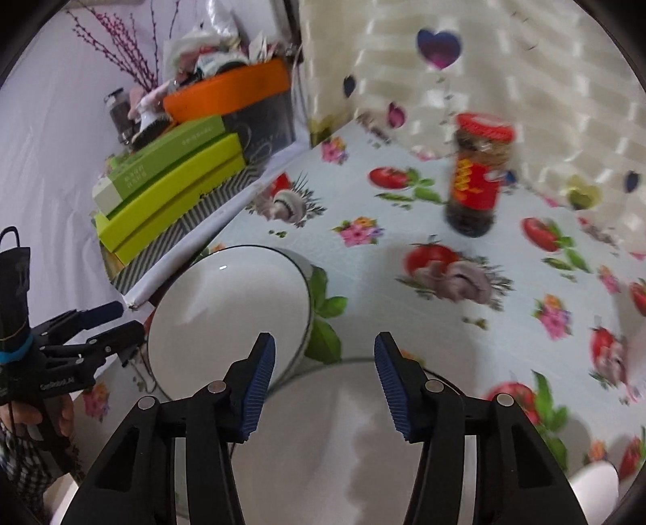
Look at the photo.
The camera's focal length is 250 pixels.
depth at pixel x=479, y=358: 16.9 centimeters
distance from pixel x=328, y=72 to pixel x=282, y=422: 43.0 centimeters
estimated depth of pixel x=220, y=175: 36.8 centimeters
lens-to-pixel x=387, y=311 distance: 21.5 centimeters
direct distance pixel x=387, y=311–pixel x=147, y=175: 36.4 centimeters
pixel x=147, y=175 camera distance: 27.4 centimeters
